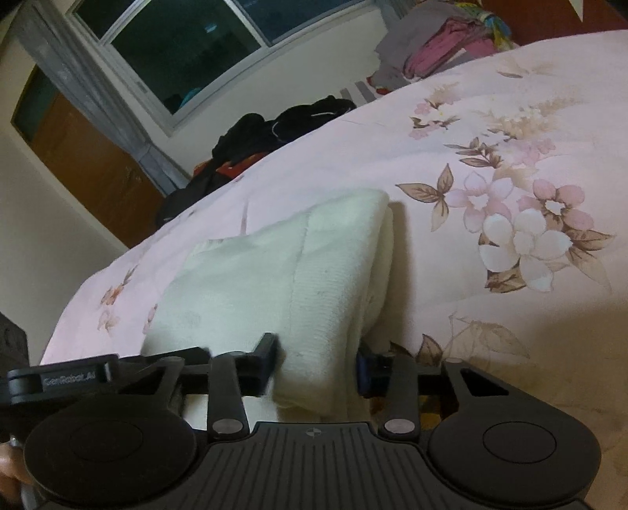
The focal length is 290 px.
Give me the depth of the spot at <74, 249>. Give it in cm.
Looks like 195.3 cm.

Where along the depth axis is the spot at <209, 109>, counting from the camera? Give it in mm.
That's 1602 mm.

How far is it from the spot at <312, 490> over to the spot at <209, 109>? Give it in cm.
About 201.9 cm.

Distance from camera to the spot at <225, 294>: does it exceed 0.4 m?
no

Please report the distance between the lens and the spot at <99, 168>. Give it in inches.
70.2 in, roughly.

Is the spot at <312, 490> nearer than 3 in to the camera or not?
yes

